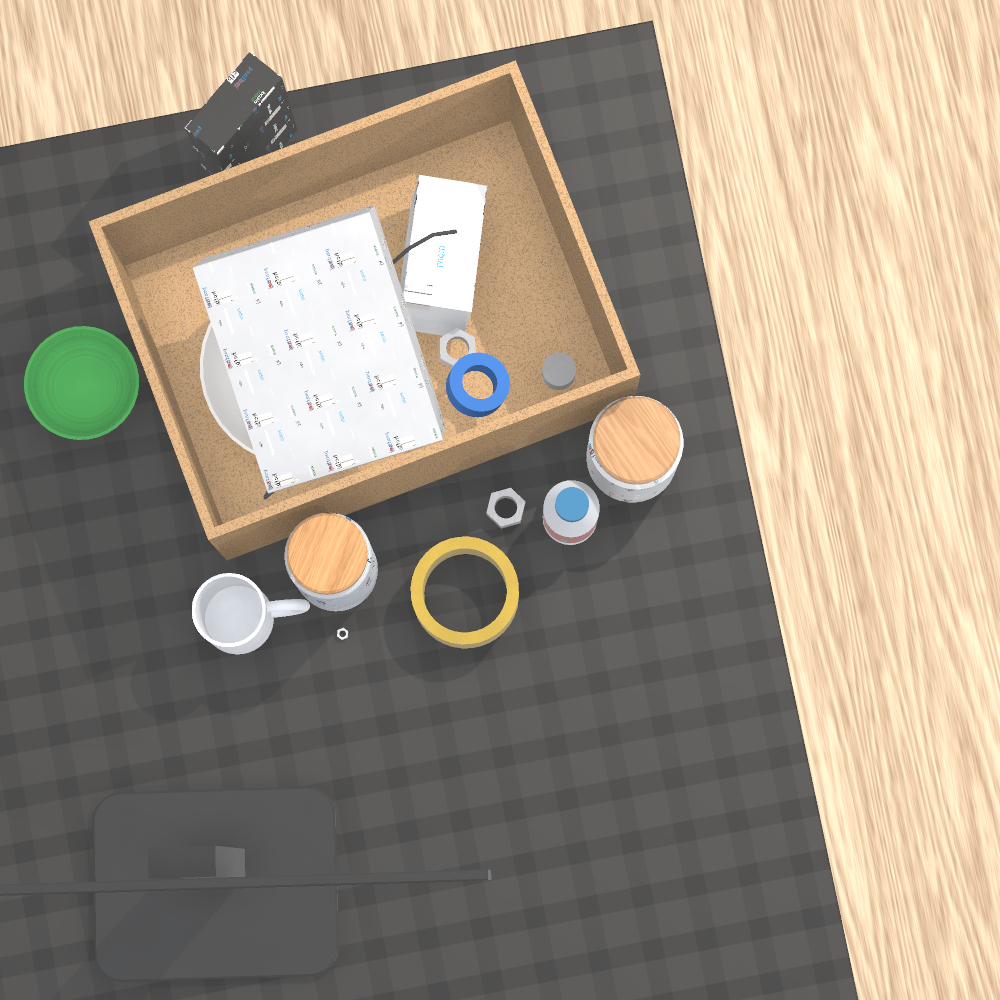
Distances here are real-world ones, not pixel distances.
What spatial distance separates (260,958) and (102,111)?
1393 mm

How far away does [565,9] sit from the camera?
12.351 ft

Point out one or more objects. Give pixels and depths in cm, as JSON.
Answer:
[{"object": "mug", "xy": [238, 613], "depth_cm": 276.5}, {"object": "bottle", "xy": [570, 512], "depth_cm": 267.4}]

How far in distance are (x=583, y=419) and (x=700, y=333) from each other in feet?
0.464

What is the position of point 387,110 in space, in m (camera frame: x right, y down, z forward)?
(-0.099, -0.342, 2.653)

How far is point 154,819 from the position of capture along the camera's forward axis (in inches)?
107.73

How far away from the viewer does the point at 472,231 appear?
272.8cm

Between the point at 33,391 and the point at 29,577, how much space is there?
17.1cm

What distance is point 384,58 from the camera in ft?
12.329

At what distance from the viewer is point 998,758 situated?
11.963 feet

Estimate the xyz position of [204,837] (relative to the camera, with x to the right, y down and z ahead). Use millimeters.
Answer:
(-267, 305, 2734)

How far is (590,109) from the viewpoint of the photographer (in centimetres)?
282.6

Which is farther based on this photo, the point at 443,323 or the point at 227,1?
the point at 227,1

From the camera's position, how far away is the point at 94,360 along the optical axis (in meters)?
2.795

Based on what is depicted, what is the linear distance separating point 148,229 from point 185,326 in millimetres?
123

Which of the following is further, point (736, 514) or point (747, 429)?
point (747, 429)

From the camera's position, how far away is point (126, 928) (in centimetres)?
272.4
